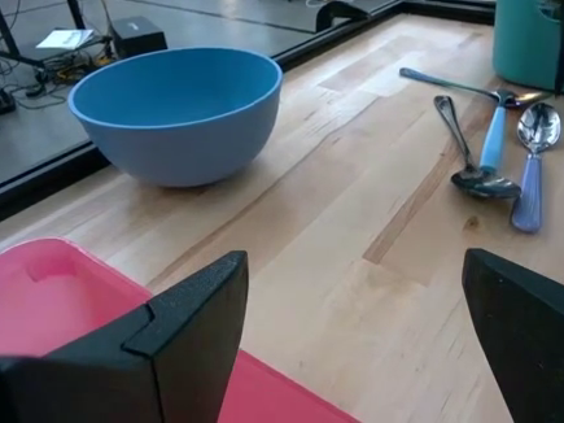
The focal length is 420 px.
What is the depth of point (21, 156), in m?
2.079
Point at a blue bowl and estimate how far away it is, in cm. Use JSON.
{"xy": [176, 109], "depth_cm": 37.1}
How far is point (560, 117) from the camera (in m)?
0.399
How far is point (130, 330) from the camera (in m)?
0.065
